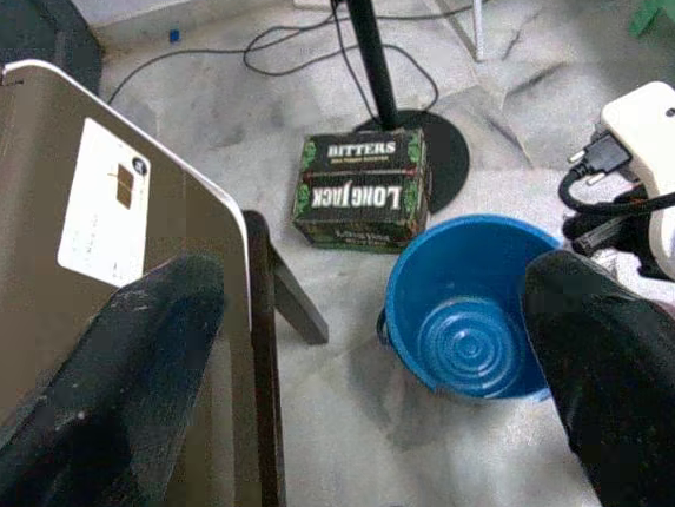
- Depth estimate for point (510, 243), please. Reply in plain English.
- The camera is 71.6 cm from point (510, 243).
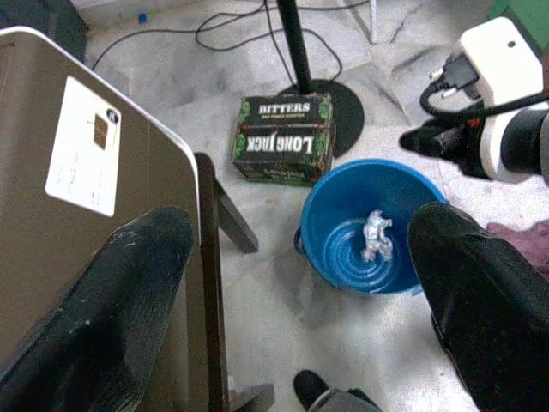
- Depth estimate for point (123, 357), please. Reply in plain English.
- The camera is 6.3 cm from point (123, 357).
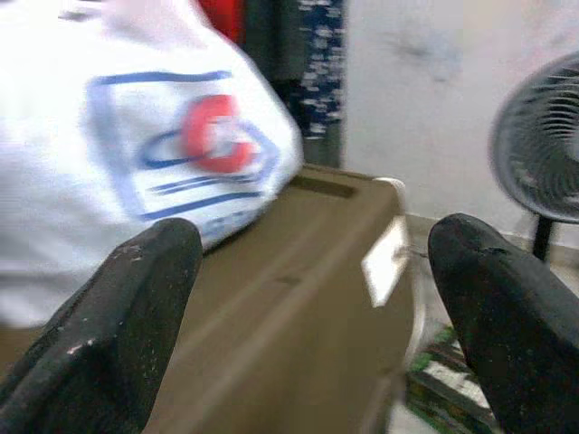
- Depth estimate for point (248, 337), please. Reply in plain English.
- The camera is 22.8 cm from point (248, 337).
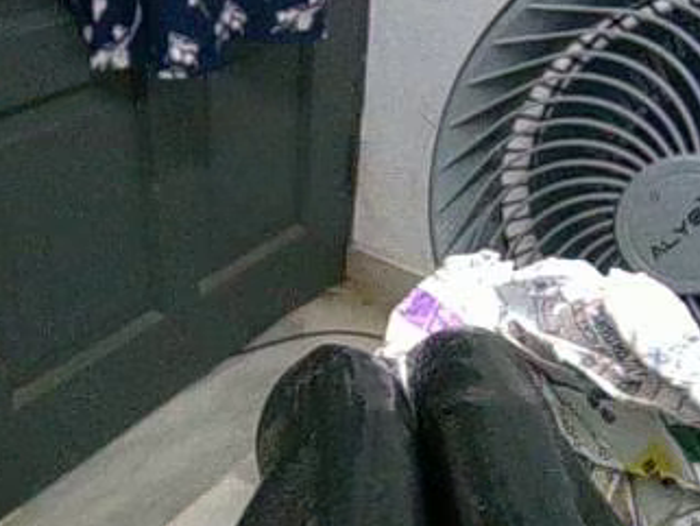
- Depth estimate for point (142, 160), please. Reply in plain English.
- The camera is 103.3 cm from point (142, 160).
